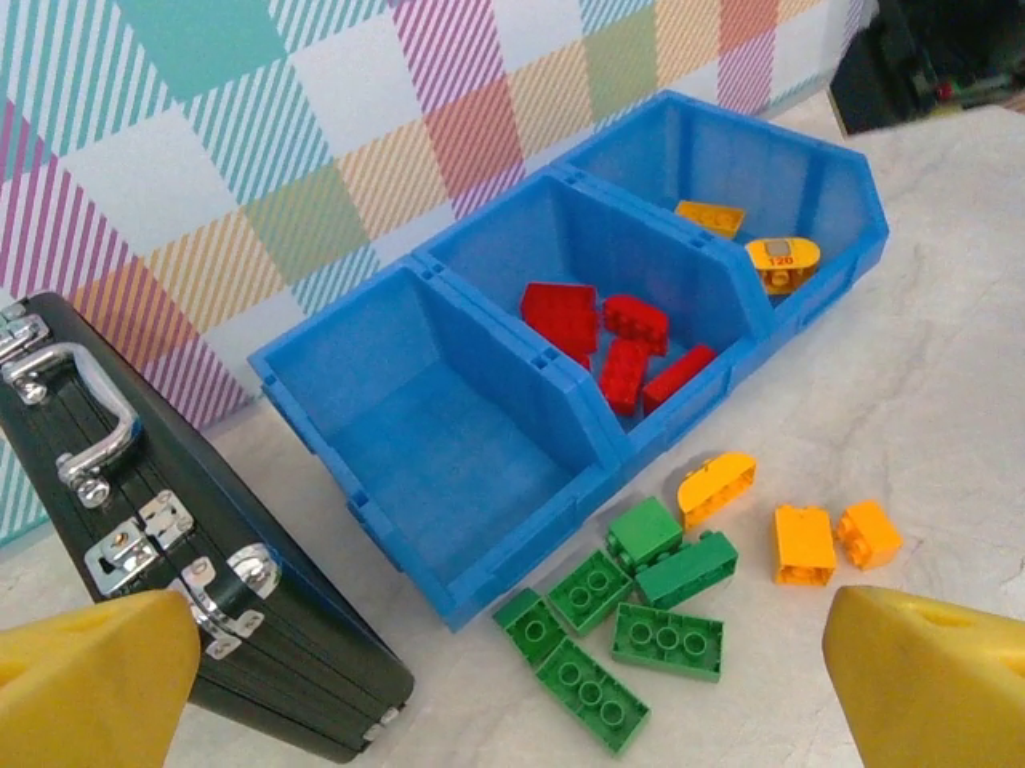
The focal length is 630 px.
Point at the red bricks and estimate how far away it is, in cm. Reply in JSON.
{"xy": [623, 335], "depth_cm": 54.5}
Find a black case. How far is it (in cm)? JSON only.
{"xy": [175, 560], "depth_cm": 24.8}
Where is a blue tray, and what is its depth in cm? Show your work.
Position in the image: (450, 458)
Endpoints: (500, 197), (685, 434)
Apparent span = √((685 − 500)² + (434 − 197)²) = 301 px
Real span ≈ 24.9 cm
Distance from the camera = focal length × real span ÷ apparent span = 630 × 24.9 ÷ 301 = 52.1 cm
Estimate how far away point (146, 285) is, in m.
0.508
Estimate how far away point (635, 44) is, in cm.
62.3
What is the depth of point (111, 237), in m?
0.474
